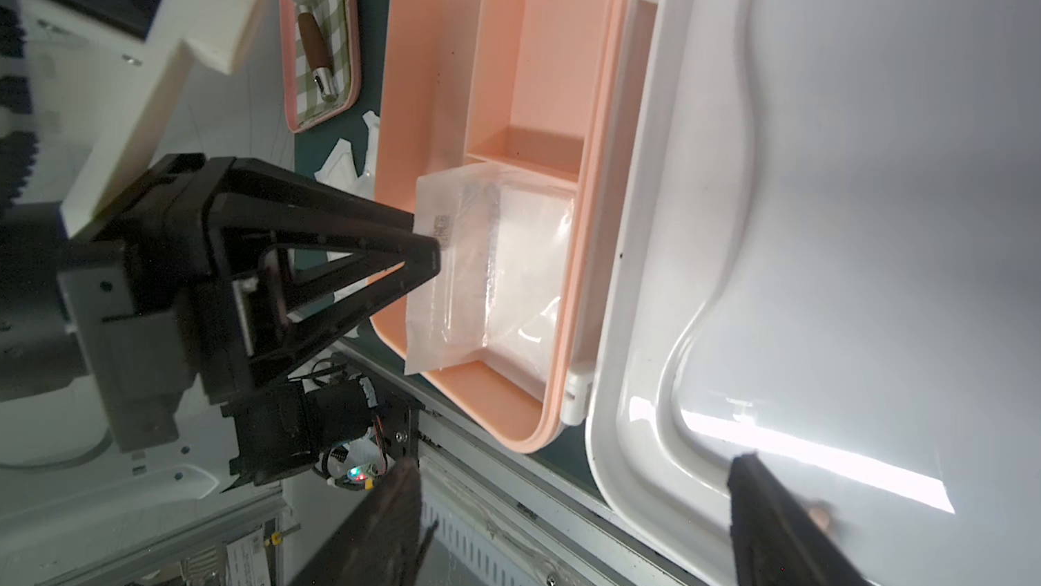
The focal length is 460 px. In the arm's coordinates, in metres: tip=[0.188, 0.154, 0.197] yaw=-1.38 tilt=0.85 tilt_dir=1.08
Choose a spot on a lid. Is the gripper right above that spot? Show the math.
Lid: at (914, 298)
Going straight down, the gripper lands at: (738, 385)
Error right in the image ≈ 0.049 m
Error up in the image ≈ 0.033 m
Image right, in the arm's axes = (cos(yaw), sin(yaw)) = (cos(-1.38), sin(-1.38)) = (0.190, -0.982)
Image up, in the arm's axes = (-sin(yaw), cos(yaw)) = (0.982, 0.190)
Move = error right · image right + error up · image up = 0.049 · (0.190, -0.982) + 0.033 · (0.982, 0.190) = (0.042, -0.042) m
New position = tip + move = (0.188, 0.154) + (0.042, -0.042) = (0.230, 0.112) m
Length of the move = √(0.042² + (-0.042)²) = 0.059 m
Lined up (within 0.02 m)? 0.059 ≥ 0.02, so no
